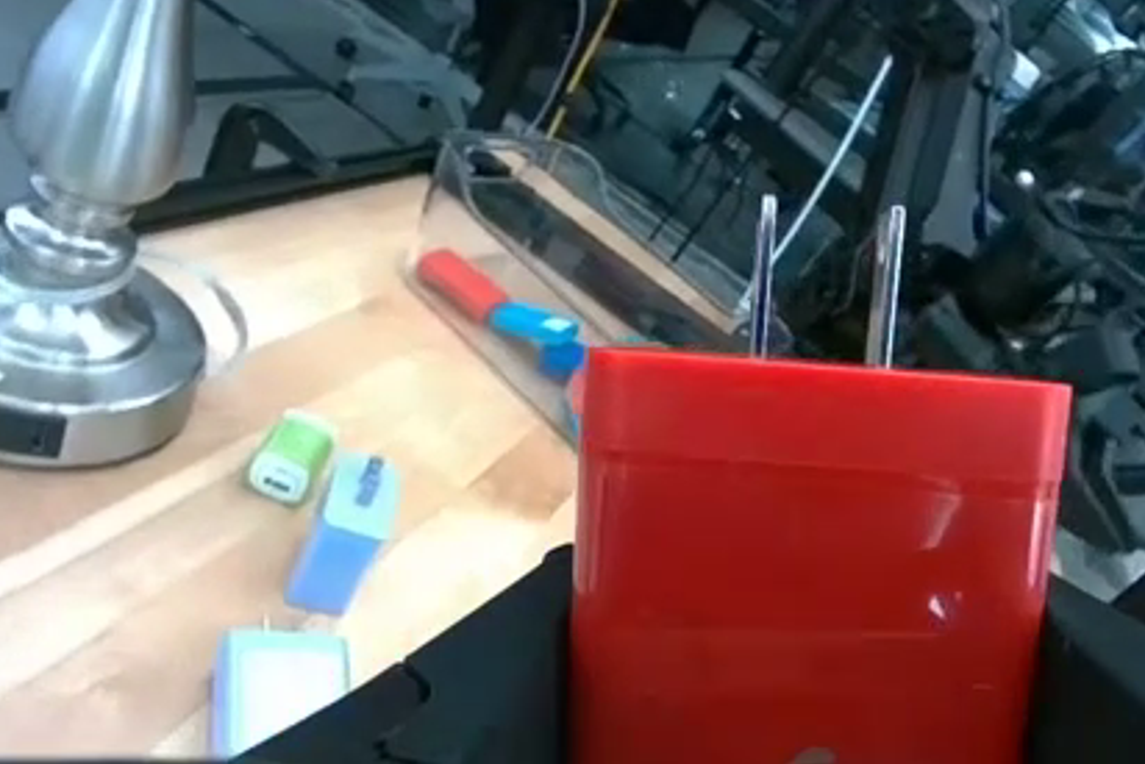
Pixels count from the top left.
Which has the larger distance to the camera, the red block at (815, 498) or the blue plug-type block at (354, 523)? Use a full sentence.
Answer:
When the red block at (815, 498) and the blue plug-type block at (354, 523) are compared by camera distance, the farther is the blue plug-type block.
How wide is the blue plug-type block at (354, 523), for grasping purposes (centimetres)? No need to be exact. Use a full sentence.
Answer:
Width-wise, the blue plug-type block at (354, 523) comes in at 3 cm.
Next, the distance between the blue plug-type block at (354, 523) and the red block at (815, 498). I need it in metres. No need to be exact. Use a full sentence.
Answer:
The blue plug-type block at (354, 523) and the red block at (815, 498) are 0.33 m apart.
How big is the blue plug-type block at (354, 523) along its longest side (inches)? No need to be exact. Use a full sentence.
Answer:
The physical length of the blue plug-type block at (354, 523) comes to roughly 3 in.
